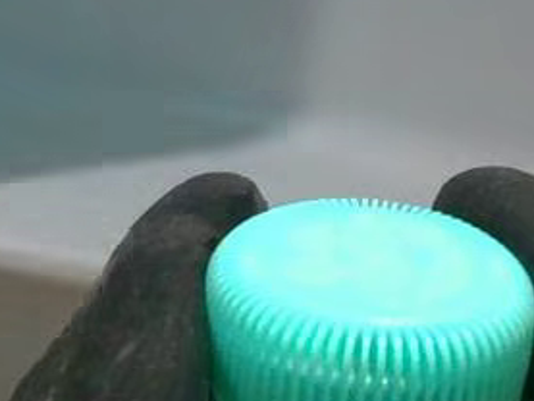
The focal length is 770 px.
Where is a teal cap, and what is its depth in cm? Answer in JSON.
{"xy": [371, 347], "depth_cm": 6.1}
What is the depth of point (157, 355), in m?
0.062
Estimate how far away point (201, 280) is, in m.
0.072
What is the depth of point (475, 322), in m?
0.063
